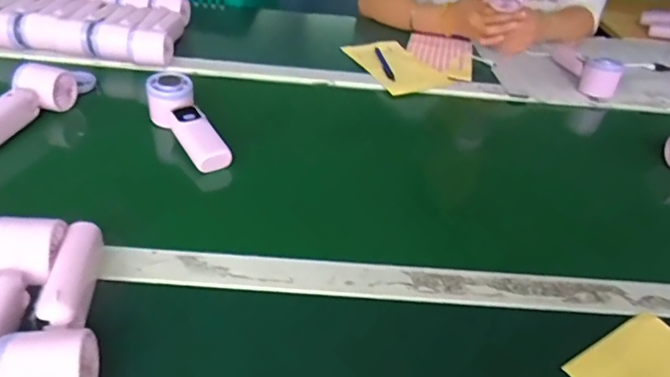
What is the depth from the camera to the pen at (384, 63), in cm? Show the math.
Edge pixels: (375, 47), (393, 81)
Real size parallel to the image plane ≈ 6.7 cm
Size in pixels = √((393 - 375)² + (81 - 47)²) = 38 px
Focal length ≈ 500 px
Distance from the camera = focal length · real size / size in pixels = 500 · 6.7 / 38 = 88.2 cm
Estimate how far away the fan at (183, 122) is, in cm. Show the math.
Edge pixels: (156, 73), (212, 172)
Real size parallel to the image plane ≈ 14.3 cm
Size in pixels = √((212 - 156)² + (172 - 73)²) = 114 px
Distance from the camera = focal length · real size / size in pixels = 500 · 14.3 / 114 = 62.7 cm
